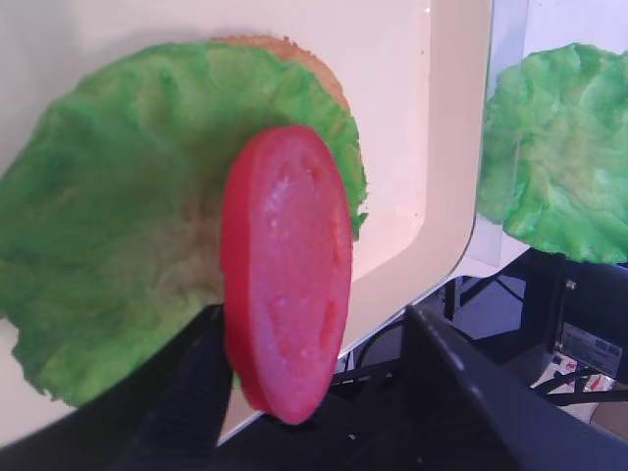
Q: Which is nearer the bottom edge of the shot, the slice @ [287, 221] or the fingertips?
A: the fingertips
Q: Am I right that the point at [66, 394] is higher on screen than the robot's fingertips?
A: no
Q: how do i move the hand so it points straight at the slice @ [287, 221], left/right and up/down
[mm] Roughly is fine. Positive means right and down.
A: (-8, -25)
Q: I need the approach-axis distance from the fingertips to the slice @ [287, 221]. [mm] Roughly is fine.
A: 8
